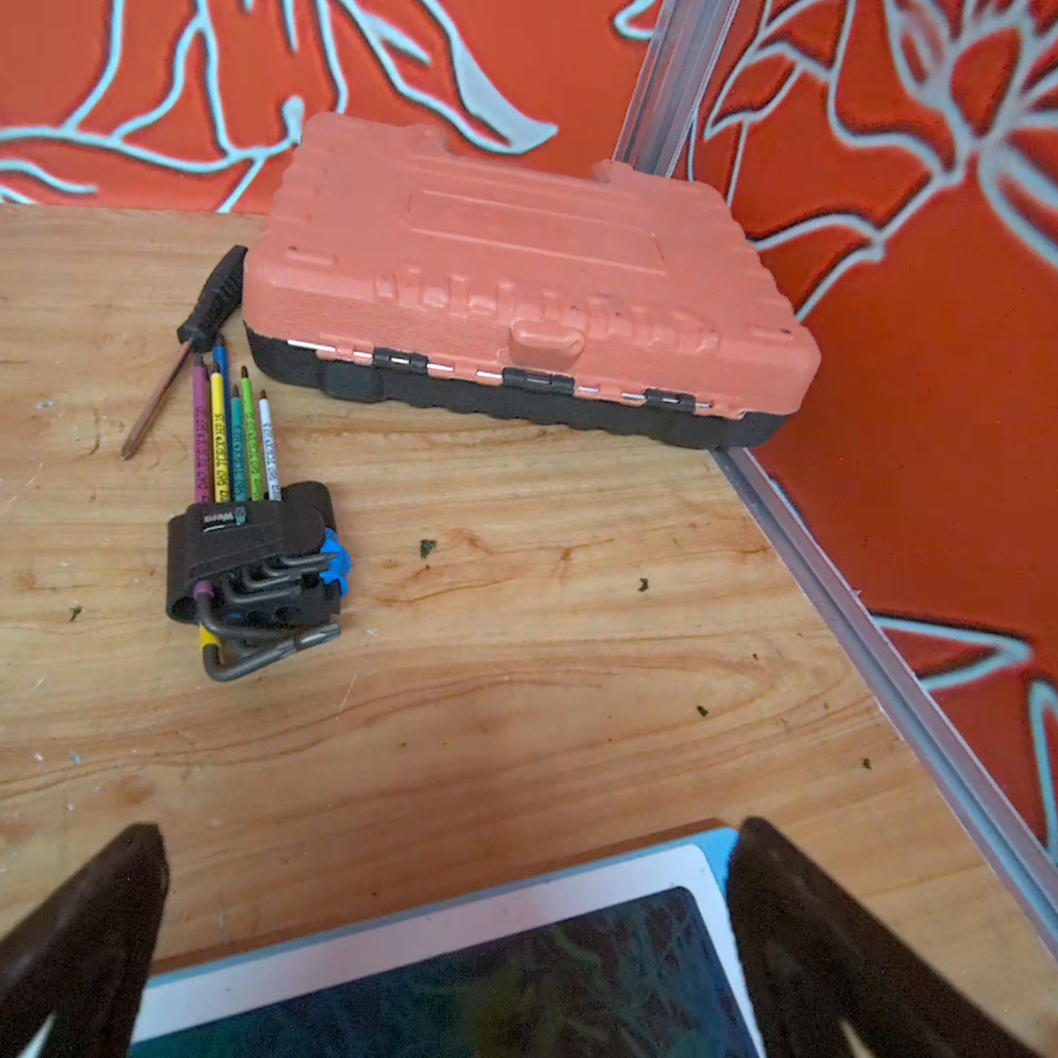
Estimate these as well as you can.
How long is the orange tool case near x=468, y=284, as best you can tell in millimeters? Return JSON.

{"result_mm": 252}

Give the depth of the orange tool case near x=468, y=284 relative to the camera. (in millimeters) Return JSON.

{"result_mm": 259}

Not the pixel distance, the real one: how far is the orange tool case near x=468, y=284 from the screwdriver near x=221, y=295 in millimeters? Return JSON.

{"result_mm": 129}

Tell me the distance from the camera to the screwdriver near x=221, y=295. (in millimeters) Return JSON.

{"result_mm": 298}

